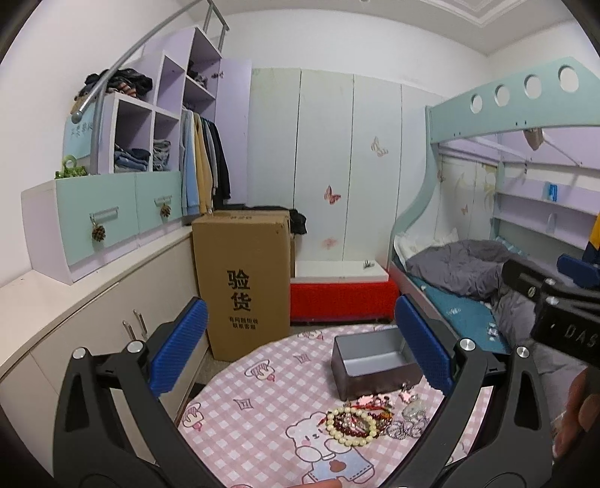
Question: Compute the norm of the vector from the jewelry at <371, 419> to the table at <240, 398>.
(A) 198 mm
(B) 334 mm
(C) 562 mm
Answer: A

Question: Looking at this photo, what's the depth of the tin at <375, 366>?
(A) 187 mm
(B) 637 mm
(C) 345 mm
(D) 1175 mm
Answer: C

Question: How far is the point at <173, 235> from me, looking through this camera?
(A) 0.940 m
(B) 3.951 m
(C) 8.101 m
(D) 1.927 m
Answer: A

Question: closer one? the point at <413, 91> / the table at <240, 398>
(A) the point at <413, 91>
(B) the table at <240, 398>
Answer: B

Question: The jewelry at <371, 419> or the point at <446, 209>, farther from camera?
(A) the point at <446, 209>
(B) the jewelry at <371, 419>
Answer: A

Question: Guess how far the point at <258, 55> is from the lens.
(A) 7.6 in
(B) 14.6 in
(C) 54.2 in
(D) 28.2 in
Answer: C

